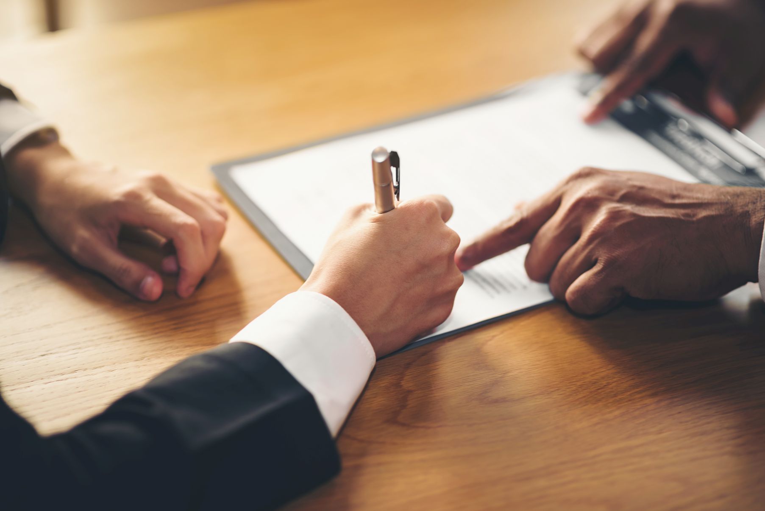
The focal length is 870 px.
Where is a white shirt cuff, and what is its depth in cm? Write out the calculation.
Pixel: (316, 350)
Edge pixels: (274, 304), (357, 397)
Apparent span = √((357 - 274)² + (397 - 304)²) = 125 px
Actual span ≈ 7.0 cm
Distance = focal length · actual span / apparent span = 870 · 7.0 / 125 = 48.7 cm
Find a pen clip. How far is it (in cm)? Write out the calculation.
Pixel: (398, 172)
Edge pixels: (394, 151), (398, 199)
Apparent span = √((398 - 394)² + (199 - 151)²) = 48 px
Actual span ≈ 2.9 cm
Distance = focal length · actual span / apparent span = 870 · 2.9 / 48 = 52.6 cm
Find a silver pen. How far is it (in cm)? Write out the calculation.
Pixel: (385, 179)
Edge pixels: (383, 147), (386, 212)
Apparent span = √((386 - 383)² + (212 - 147)²) = 65 px
Actual span ≈ 3.8 cm
Distance = focal length · actual span / apparent span = 870 · 3.8 / 65 = 50.9 cm
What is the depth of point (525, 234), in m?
0.57
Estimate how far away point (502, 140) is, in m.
0.69
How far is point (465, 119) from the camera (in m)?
0.72
